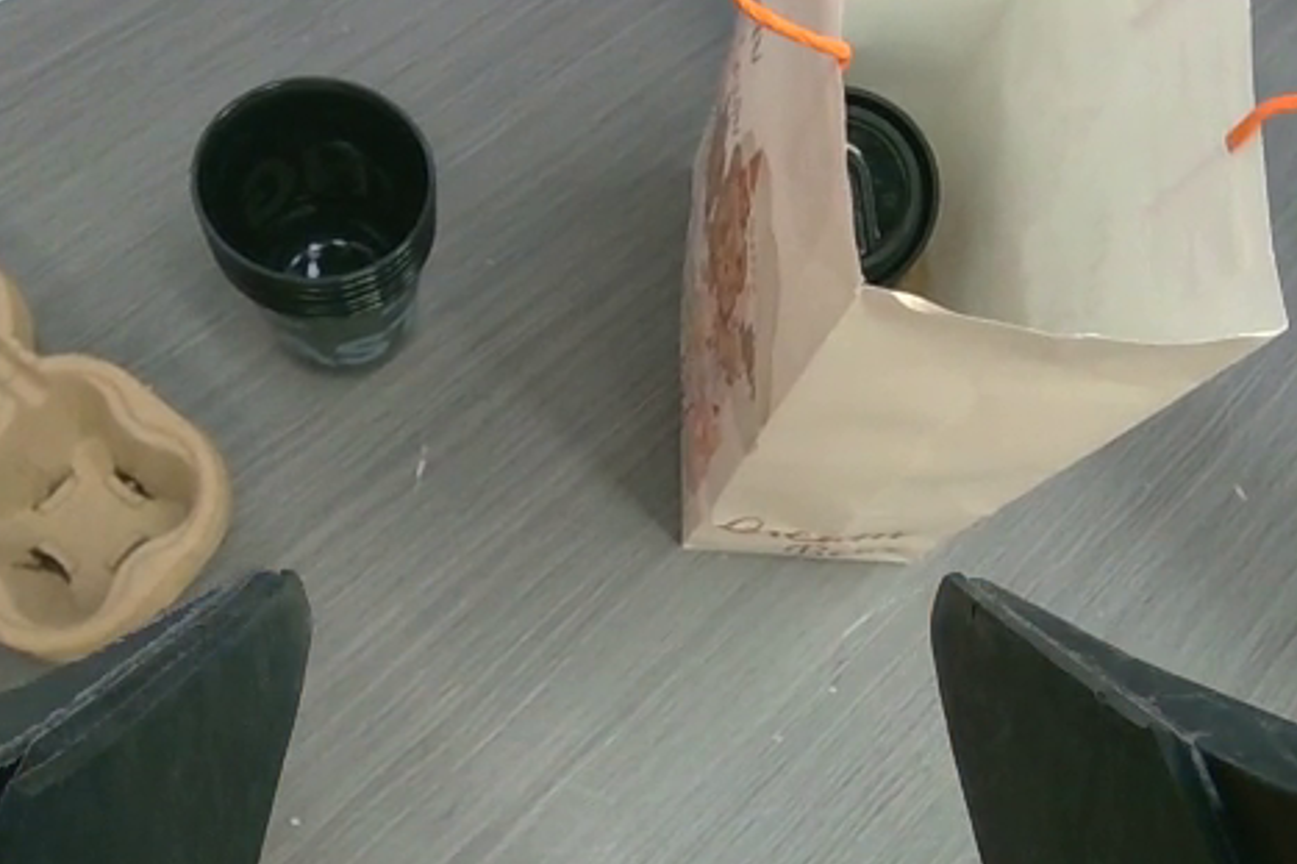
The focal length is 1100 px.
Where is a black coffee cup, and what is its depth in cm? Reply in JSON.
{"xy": [315, 173], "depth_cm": 45.9}
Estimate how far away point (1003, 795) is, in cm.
12.2
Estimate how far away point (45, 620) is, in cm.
40.8
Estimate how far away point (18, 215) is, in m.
0.513
